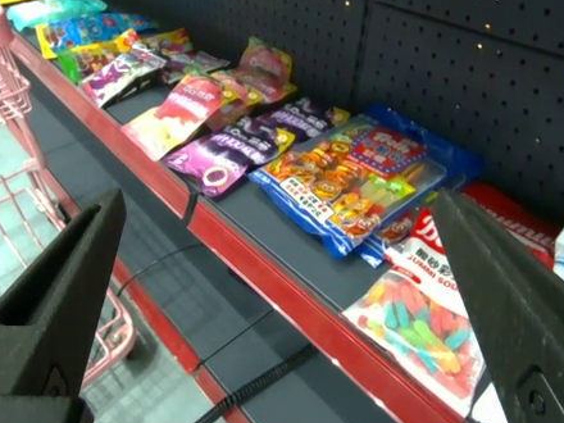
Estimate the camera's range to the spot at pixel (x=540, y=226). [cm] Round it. ~51 centimetres.
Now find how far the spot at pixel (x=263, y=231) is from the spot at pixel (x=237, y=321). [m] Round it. ~0.44 metres.
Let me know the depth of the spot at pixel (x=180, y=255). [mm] ~987 millimetres.
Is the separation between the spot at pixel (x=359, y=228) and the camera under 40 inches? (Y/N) Y.
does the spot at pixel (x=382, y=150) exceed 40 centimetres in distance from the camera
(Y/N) Y.
